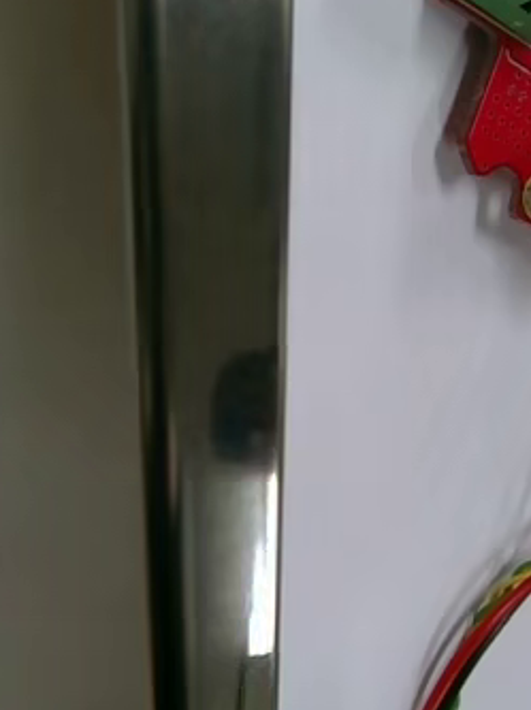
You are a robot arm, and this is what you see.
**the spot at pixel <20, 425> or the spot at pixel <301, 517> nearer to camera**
Looking at the spot at pixel <20, 425> and the spot at pixel <301, 517>, what sits nearer the lens is the spot at pixel <20, 425>.

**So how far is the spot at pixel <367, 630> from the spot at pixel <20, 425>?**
A straight line from the spot at pixel <367, 630> to the spot at pixel <20, 425> would be 0.09m long.

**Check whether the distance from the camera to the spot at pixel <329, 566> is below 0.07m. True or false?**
false

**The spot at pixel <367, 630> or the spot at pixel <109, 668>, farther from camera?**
Checking the spot at pixel <367, 630> against the spot at pixel <109, 668>, the farther from the camera turns out to be the spot at pixel <367, 630>.

